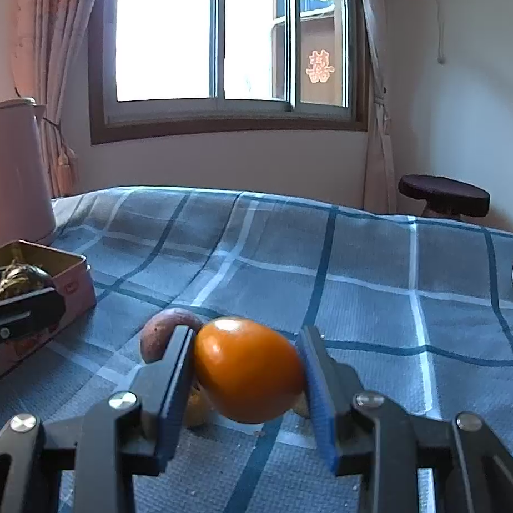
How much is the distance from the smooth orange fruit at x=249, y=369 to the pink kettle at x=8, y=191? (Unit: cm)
46.7 cm
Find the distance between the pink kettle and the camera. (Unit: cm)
39.7 cm
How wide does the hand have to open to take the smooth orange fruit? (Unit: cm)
3.1 cm
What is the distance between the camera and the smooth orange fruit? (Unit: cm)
9.6 cm
